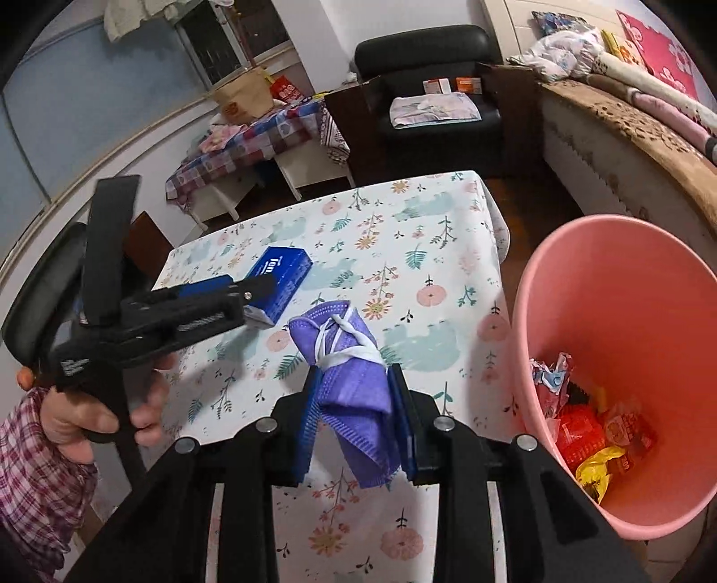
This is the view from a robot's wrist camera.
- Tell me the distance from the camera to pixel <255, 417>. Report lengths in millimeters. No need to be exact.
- It's roughly 183 millimetres from the lens.
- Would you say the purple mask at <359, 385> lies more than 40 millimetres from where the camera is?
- yes
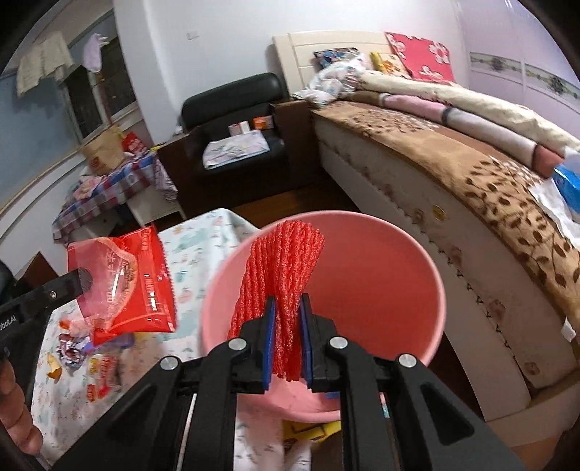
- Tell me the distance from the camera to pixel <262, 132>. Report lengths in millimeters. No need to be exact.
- It's roughly 1319 millimetres from the lens.
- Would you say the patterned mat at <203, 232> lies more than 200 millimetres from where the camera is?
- yes
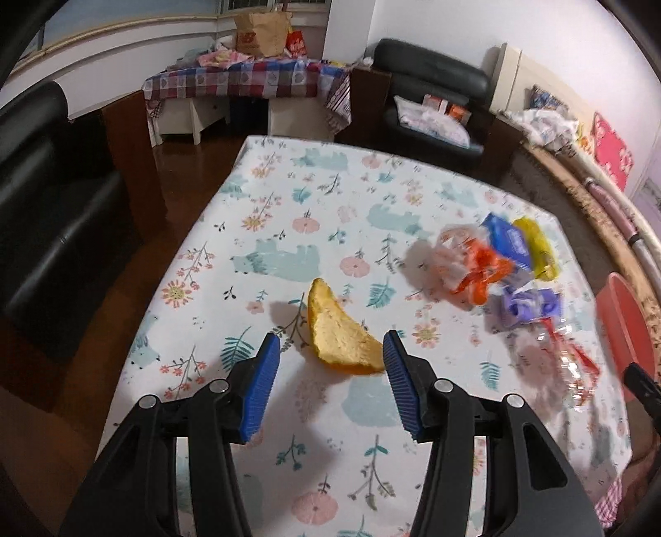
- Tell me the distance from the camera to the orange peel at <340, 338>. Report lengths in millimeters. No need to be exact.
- It's roughly 141 millimetres from the lens.
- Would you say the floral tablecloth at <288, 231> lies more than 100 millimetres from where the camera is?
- yes
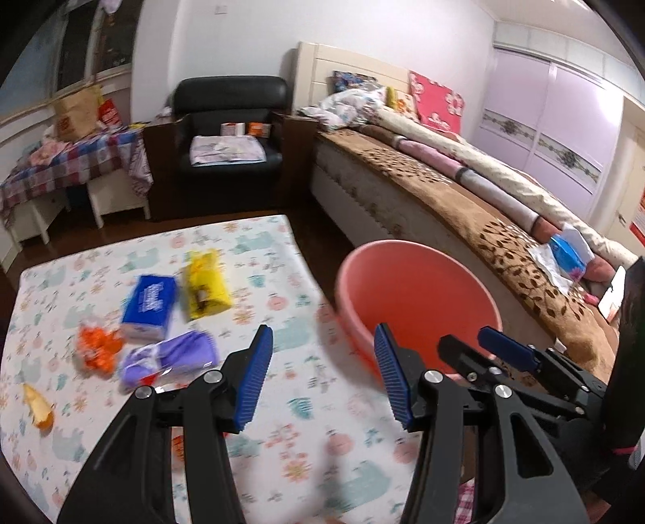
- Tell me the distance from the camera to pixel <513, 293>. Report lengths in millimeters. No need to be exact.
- It's roughly 426 millimetres from the lens.
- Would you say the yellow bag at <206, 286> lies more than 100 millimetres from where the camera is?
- yes
